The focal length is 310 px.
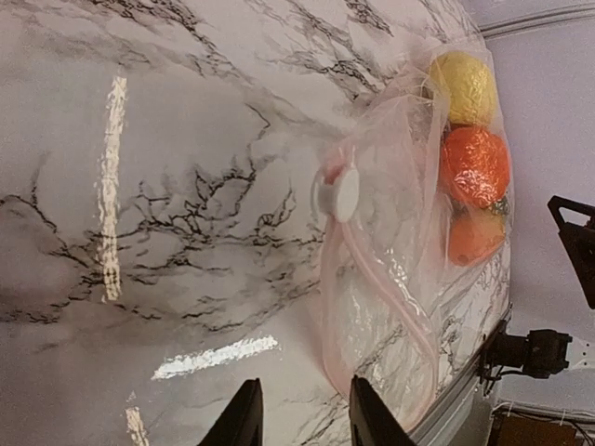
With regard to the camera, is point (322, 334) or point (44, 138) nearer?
point (44, 138)

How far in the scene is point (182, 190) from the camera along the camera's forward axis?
11.9 cm

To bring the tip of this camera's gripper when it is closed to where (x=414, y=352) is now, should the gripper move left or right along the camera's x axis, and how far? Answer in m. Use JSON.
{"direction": "right", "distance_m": 0.098}

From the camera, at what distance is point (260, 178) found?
0.478 feet

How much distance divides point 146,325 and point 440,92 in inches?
11.26

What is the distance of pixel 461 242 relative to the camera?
0.917 ft

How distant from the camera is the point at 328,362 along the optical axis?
0.577ft

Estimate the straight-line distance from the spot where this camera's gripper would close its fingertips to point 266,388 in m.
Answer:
0.061

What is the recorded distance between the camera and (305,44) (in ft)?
0.551

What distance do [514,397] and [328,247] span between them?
0.824m

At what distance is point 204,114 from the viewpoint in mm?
125

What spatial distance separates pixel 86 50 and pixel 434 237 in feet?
0.952

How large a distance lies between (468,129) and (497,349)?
433 mm

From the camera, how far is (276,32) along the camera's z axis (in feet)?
0.502

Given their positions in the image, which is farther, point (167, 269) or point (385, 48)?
point (385, 48)

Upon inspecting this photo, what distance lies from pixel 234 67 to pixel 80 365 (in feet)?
0.472

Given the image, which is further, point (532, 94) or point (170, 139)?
point (532, 94)

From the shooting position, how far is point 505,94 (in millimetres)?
646

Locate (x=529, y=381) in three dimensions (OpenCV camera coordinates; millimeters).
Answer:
(582, 390, 597)

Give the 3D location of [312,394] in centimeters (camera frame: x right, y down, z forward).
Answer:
(0.6, 9.6, 16.7)

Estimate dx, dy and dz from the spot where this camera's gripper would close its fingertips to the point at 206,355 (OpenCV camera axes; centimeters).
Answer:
(-4.3, 0.1, 3.1)

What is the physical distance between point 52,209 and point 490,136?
0.328 meters

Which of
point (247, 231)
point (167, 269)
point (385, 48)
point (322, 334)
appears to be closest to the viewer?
point (167, 269)

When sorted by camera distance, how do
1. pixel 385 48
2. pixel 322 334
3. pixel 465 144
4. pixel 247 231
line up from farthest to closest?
pixel 465 144, pixel 385 48, pixel 322 334, pixel 247 231

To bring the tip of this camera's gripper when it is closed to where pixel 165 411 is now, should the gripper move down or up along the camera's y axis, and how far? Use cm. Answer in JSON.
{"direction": "down", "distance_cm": 2.3}

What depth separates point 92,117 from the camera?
0.302 feet

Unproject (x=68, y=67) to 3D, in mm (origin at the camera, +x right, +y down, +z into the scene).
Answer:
(-87, -60, 83)
